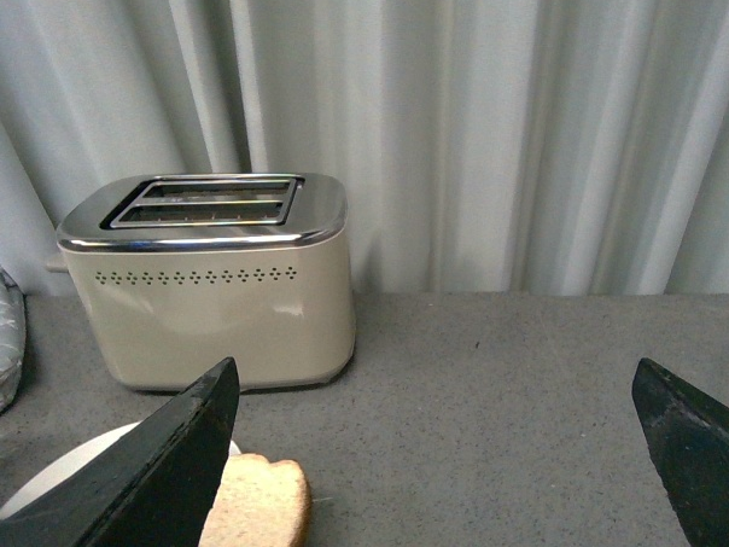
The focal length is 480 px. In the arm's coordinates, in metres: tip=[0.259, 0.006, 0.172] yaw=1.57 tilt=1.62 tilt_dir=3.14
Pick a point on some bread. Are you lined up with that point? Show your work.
Bread: at (260, 500)
Spot straight below the gripper: below the image
Gap right in the image: about -0.098 m
Gap up in the image: about 0.128 m
Image right, in the arm's axes = (cos(yaw), sin(yaw)) = (cos(1.57), sin(1.57)) = (0.001, 1.000)
Image up, in the arm's axes = (-sin(yaw), cos(yaw)) = (-1.000, 0.001)
Move = gap right * image right + gap up * image up = -0.098 * (0.001, 1.000) + 0.128 * (-1.000, 0.001) = (-0.128, -0.098) m
Goal = tip + move = (0.259, 0.006) + (-0.128, -0.098) = (0.131, -0.092) m
Length of the move = sqrt((-0.128)^2 + (-0.098)^2) = 0.161 m
Lined up (within 0.02 m)? 0.161 >= 0.02, so no
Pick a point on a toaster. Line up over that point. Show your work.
Toaster: at (213, 281)
Spot straight below the gripper: below the image
Gap right in the image: about -0.161 m
Gap up in the image: about 0.277 m
Image right, in the arm's axes = (cos(yaw), sin(yaw)) = (cos(1.57), sin(1.57)) = (0.001, 1.000)
Image up, in the arm's axes = (-sin(yaw), cos(yaw)) = (-1.000, 0.001)
Move = gap right * image right + gap up * image up = -0.161 * (0.001, 1.000) + 0.277 * (-1.000, 0.001) = (-0.277, -0.161) m
Goal = tip + move = (0.259, 0.006) + (-0.277, -0.161) = (-0.018, -0.155) m
Length of the move = sqrt((-0.277)^2 + (-0.161)^2) = 0.320 m
Already lined up (within 0.02 m)? 0.320 >= 0.02, so no
